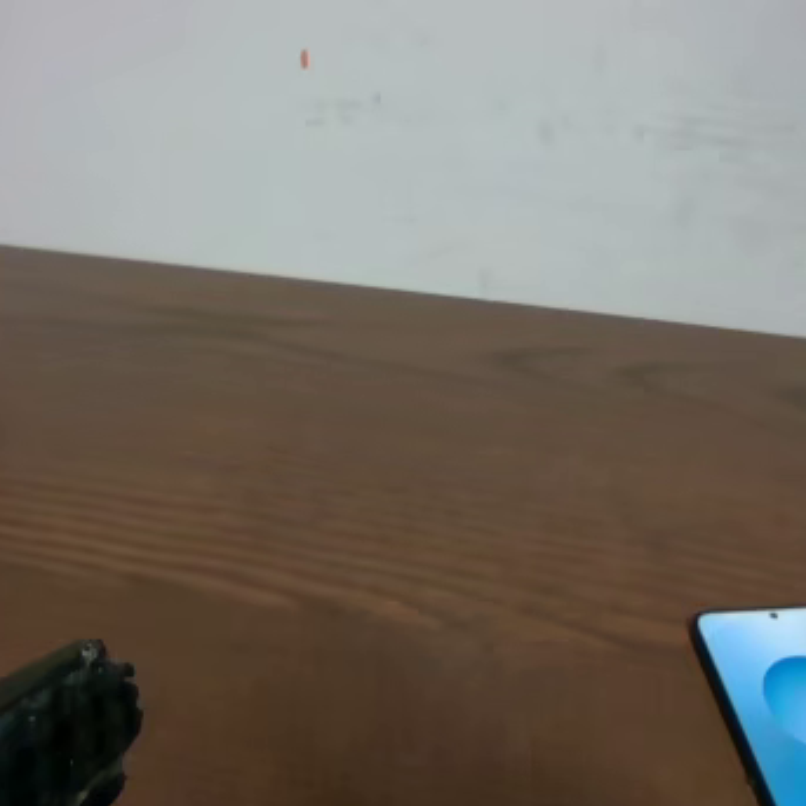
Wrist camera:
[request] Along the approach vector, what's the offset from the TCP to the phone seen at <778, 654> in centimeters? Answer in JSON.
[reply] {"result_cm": 16.5}
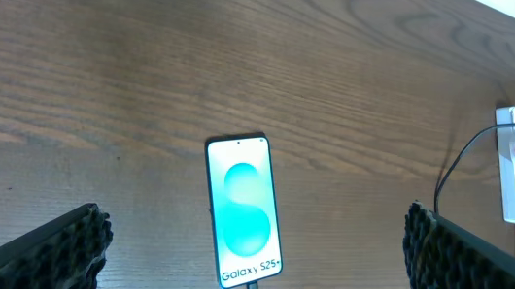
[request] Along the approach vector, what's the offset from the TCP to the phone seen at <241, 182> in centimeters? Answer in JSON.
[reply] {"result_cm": 21.1}
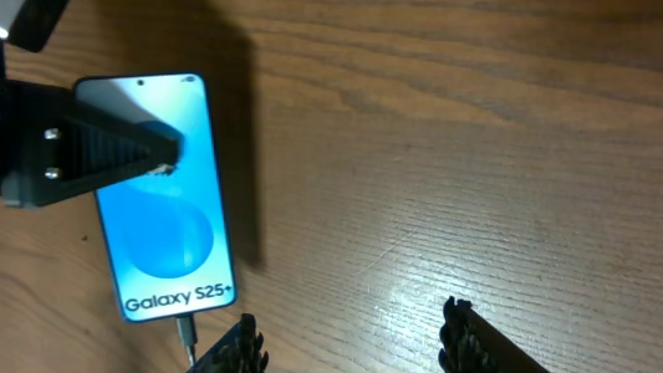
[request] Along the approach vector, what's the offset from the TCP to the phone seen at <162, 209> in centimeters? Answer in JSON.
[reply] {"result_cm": 15.5}
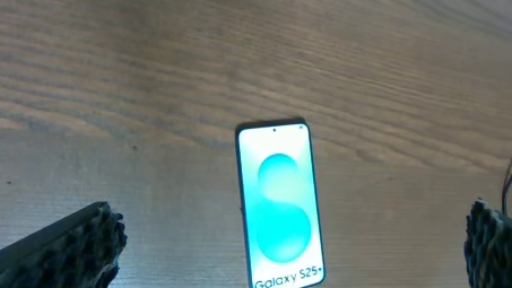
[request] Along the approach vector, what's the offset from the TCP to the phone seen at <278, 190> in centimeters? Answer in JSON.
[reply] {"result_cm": 20.5}
